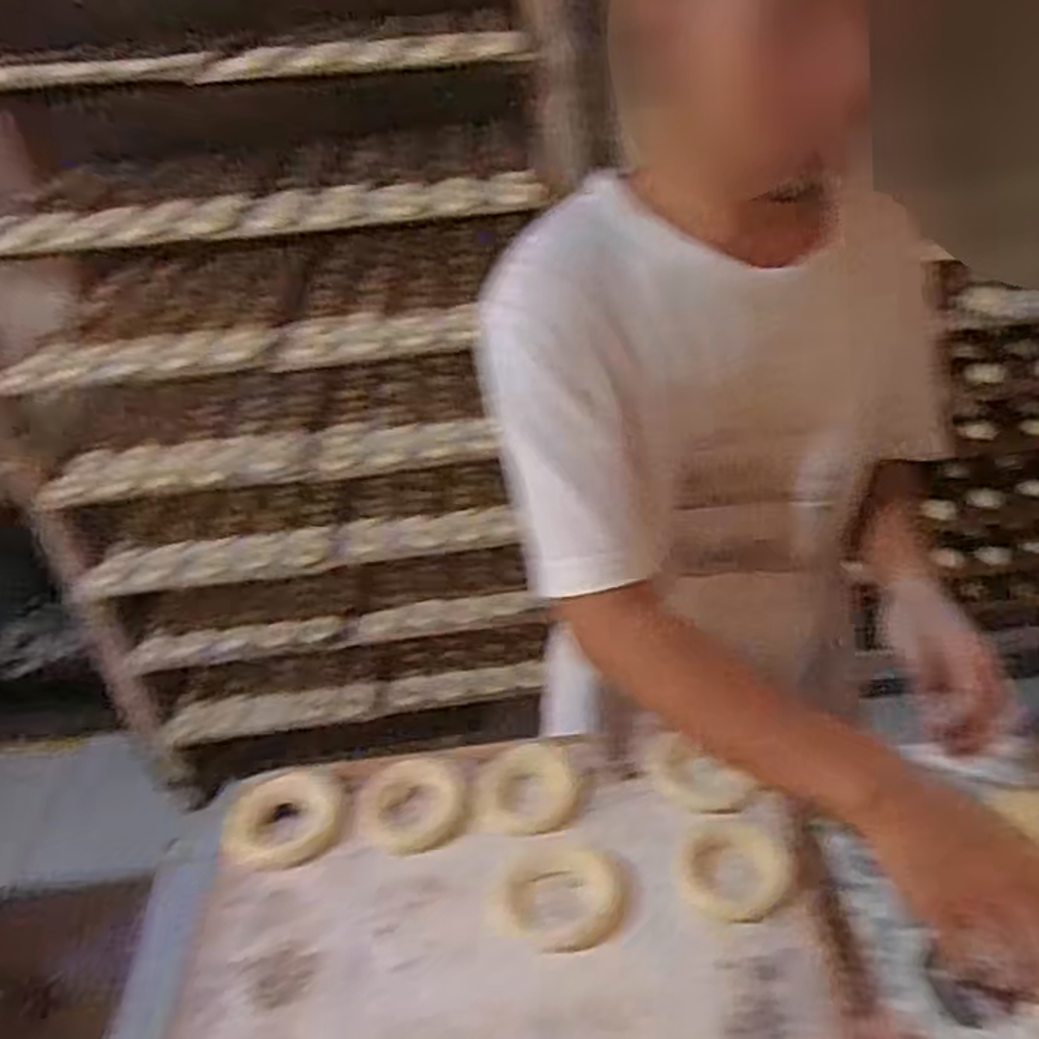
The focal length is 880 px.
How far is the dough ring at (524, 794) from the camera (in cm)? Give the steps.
Edges: (477, 788), (583, 788)
Actual size: about 8.5 cm
Apparent size = 583 - 477 = 106 px
Depth = focal length * actual size / apparent size = 880 * 8.5 / 106 = 70.6 cm
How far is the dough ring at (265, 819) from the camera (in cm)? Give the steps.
Edges: (223, 822), (342, 821)
Actual size: about 9.1 cm
Apparent size = sqrt((342 - 223)^2 + (822 - 821)^2) = 119 px
Depth = focal length * actual size / apparent size = 880 * 9.1 / 119 = 67.3 cm
